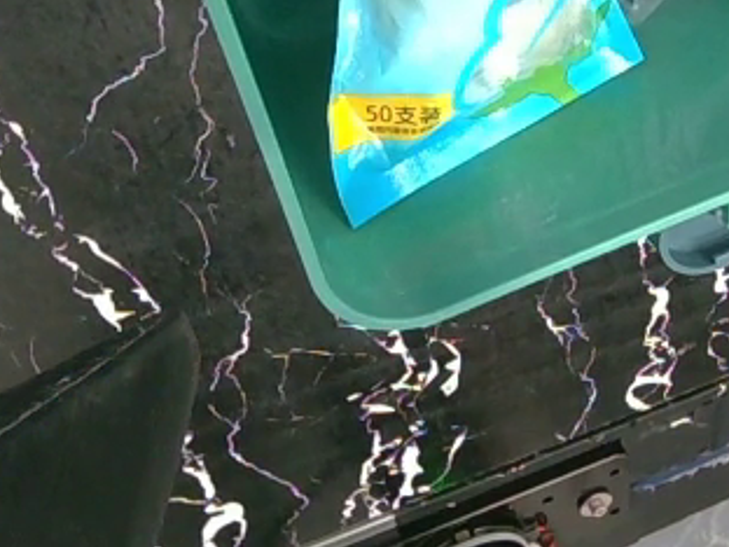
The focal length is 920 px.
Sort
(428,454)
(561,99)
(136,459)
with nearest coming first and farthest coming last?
1. (136,459)
2. (561,99)
3. (428,454)

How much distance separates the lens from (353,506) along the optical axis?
1.486ft

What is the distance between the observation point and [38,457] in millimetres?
104

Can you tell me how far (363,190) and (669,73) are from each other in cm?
9.0

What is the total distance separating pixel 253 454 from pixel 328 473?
0.134ft

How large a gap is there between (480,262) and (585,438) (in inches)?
12.10

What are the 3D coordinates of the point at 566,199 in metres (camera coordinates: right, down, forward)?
(0.047, -0.017, 0.210)

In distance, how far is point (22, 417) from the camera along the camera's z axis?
105 millimetres

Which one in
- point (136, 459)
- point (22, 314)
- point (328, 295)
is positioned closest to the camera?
point (136, 459)

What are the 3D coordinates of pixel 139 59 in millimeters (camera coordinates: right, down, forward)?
(-66, -63, 277)

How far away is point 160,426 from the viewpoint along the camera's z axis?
0.142m

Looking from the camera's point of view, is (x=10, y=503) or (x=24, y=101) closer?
(x=10, y=503)

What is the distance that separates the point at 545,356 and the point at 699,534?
254mm

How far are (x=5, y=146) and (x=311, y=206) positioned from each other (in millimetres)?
124

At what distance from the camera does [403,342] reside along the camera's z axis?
38.8 centimetres

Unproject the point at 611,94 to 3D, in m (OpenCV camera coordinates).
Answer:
(0.065, -0.047, 0.234)

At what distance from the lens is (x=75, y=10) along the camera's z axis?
0.263m

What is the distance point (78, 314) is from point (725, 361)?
321mm

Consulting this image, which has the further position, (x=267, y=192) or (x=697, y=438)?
(x=697, y=438)

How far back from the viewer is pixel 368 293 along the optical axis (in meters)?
0.198

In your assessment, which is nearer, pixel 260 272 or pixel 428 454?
pixel 260 272

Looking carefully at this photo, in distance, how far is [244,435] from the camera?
0.397 meters

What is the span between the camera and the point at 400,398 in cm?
41.1
